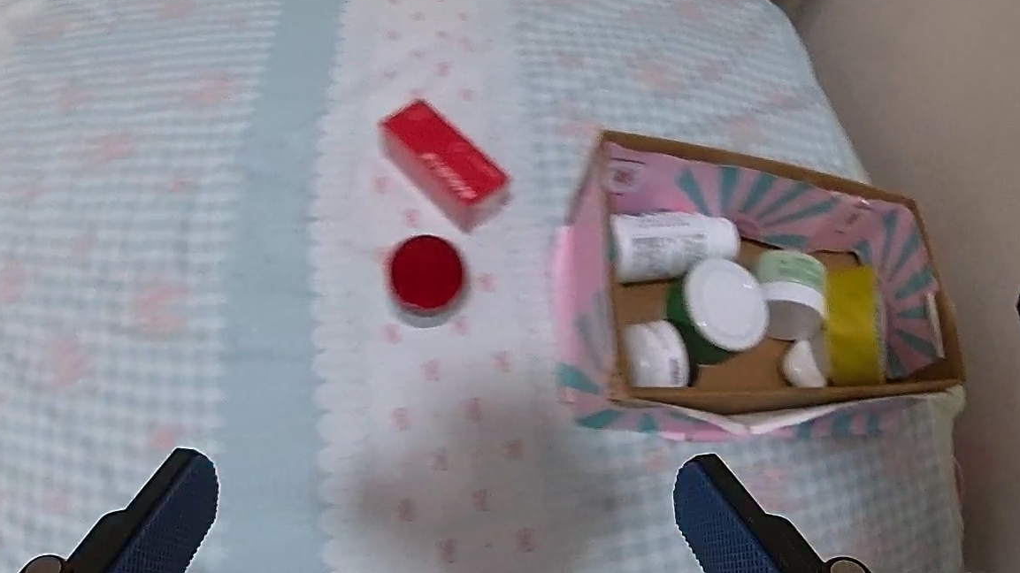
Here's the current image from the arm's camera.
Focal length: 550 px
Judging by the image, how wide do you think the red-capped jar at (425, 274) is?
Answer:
5.0 cm
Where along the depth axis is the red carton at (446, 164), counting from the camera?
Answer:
38.2 cm
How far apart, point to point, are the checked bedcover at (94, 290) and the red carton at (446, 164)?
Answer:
28.6 cm
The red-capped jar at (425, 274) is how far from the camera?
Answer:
35.1 cm
